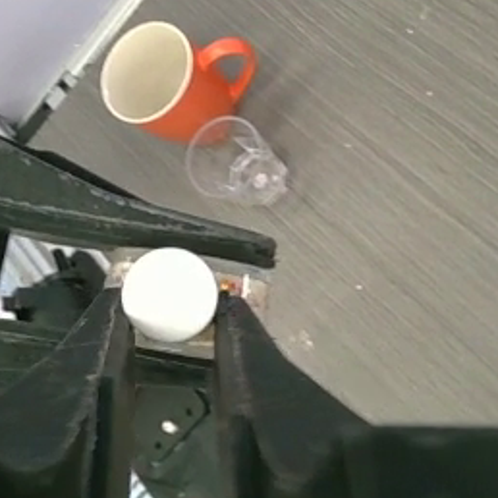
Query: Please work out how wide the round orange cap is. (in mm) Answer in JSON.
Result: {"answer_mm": null}
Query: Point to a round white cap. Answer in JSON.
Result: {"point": [168, 294]}
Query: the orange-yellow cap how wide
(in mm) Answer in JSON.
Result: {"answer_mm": null}
